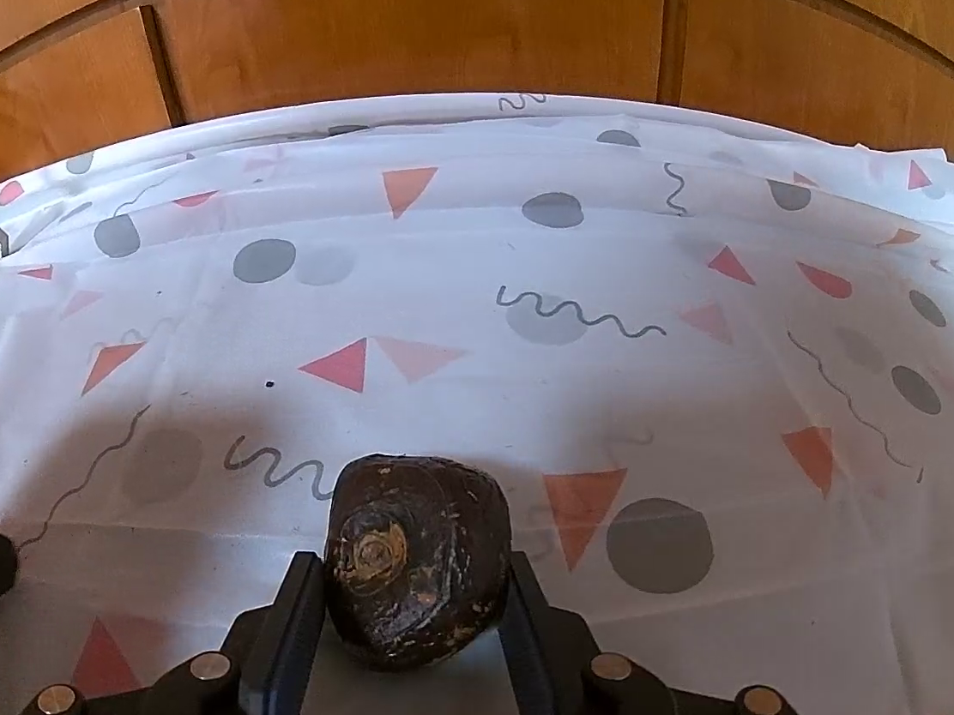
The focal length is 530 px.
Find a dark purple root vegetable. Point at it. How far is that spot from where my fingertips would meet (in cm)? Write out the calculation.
Where the fingertips would meet: at (412, 570), depth ~ 12.9 cm
Dark purple root vegetable: at (417, 552), depth ~ 10.3 cm
Forward = object depth - fingertip depth = 10.3 - 12.9 = -2.6 cm
Right of the fingertips ~ 0.1 cm
Down from the fingertips ~ -1.1 cm
Distance = sqrt(forward**2 + right**2 + down**2) = sqrt((-2.6)**2 + 0.1**2 + (-1.1)**2) = 2.8 cm
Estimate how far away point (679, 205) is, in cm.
22.3
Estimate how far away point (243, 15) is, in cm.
28.5
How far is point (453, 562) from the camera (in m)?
0.10
